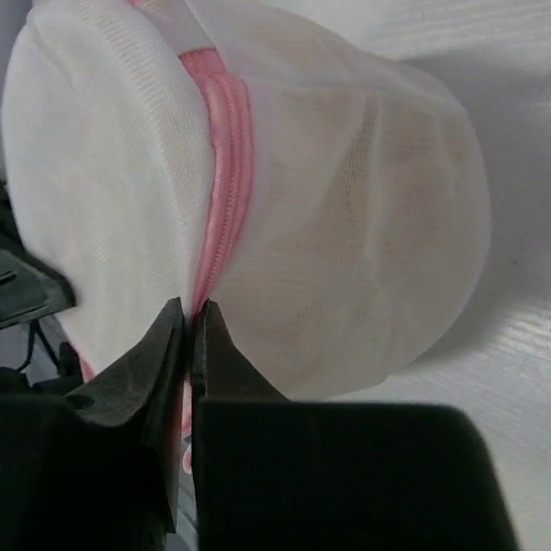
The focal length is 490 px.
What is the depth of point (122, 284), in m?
0.187
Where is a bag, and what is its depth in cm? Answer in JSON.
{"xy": [208, 147], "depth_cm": 11.9}
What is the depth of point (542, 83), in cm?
18.9
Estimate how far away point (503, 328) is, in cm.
20.8
